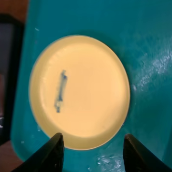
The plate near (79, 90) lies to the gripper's left.
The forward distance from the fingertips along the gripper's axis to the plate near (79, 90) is 6.7 in.
